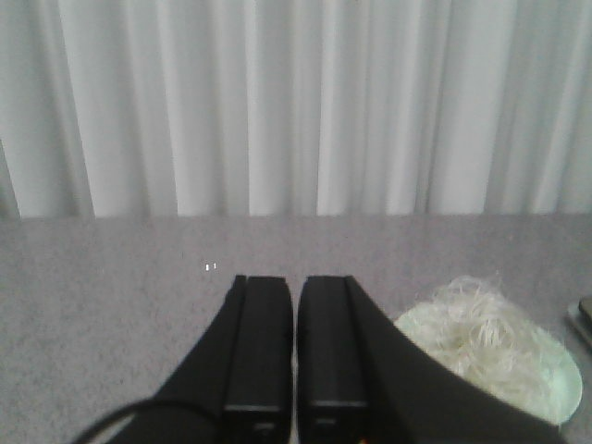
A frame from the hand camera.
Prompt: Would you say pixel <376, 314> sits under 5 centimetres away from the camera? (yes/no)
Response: No

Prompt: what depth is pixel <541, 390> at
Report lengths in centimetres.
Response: Approx. 40.1 centimetres

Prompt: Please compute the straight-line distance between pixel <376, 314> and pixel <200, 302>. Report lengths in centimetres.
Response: Approx. 53.5 centimetres

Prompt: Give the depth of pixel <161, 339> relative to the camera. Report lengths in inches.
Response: Approx. 21.2 inches

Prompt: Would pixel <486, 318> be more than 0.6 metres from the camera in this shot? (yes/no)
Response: No

